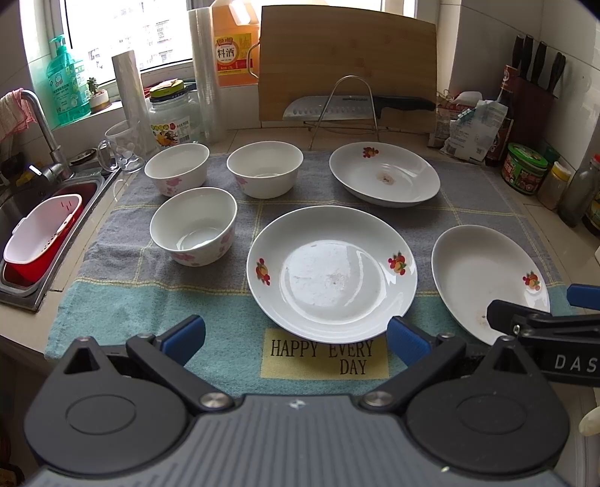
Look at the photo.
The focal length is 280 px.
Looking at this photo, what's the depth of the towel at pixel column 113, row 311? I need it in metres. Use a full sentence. The towel at pixel column 113, row 311 is at a depth of 0.279 m.
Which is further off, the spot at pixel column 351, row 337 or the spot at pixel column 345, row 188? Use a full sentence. Seen from the camera, of the spot at pixel column 351, row 337 and the spot at pixel column 345, row 188 the further one is the spot at pixel column 345, row 188.
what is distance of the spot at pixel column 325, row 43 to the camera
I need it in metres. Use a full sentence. The range from the camera to the spot at pixel column 325, row 43 is 0.415 m.
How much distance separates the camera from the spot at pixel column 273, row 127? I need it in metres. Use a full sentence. The camera is separated from the spot at pixel column 273, row 127 by 0.589 m.
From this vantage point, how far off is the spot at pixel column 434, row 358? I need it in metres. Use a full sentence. The range from the camera to the spot at pixel column 434, row 358 is 0.076 m.
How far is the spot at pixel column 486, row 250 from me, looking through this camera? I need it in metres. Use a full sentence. The depth of the spot at pixel column 486, row 250 is 0.319 m.
